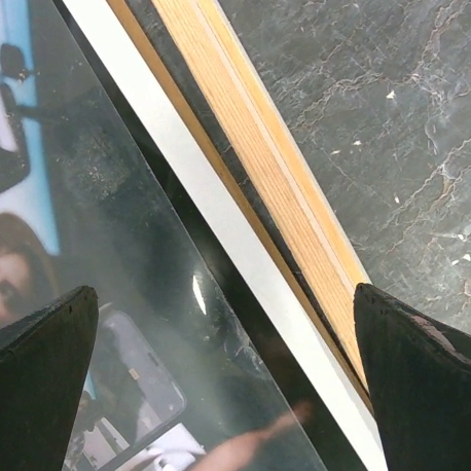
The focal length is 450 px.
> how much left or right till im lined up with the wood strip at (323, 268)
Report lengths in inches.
Right 1.8 inches.
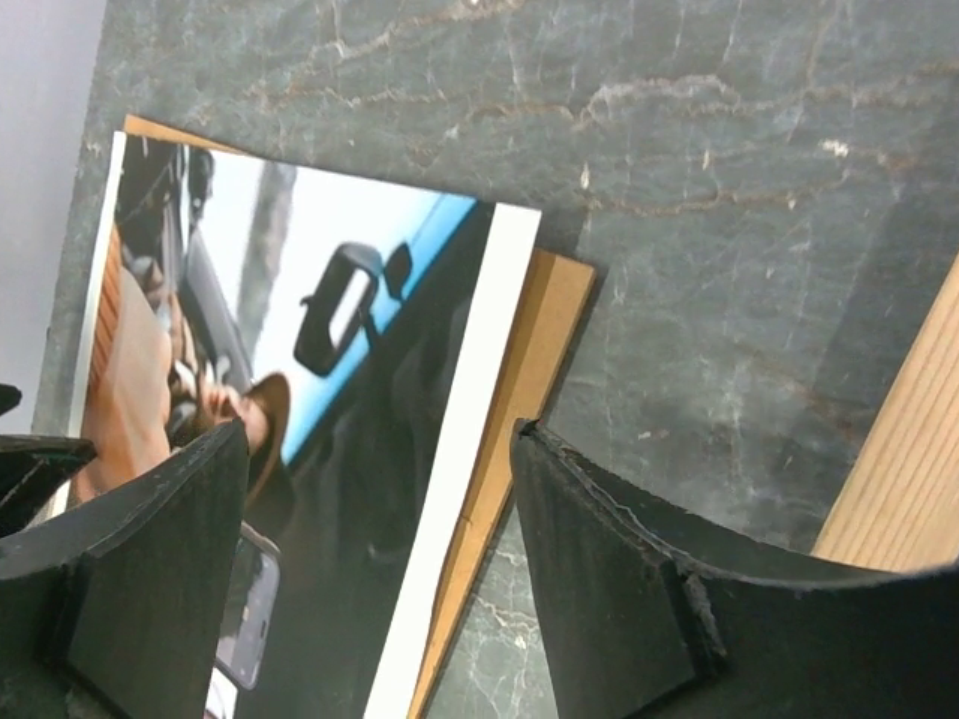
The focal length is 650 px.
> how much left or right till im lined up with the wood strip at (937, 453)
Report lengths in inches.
Right 4.4 inches.
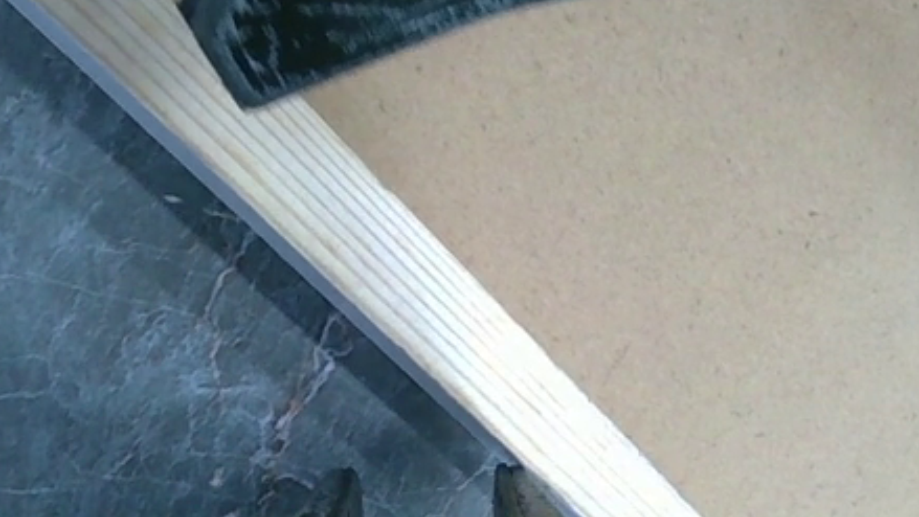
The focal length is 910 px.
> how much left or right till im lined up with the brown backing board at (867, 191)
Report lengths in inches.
Right 3.3 inches.
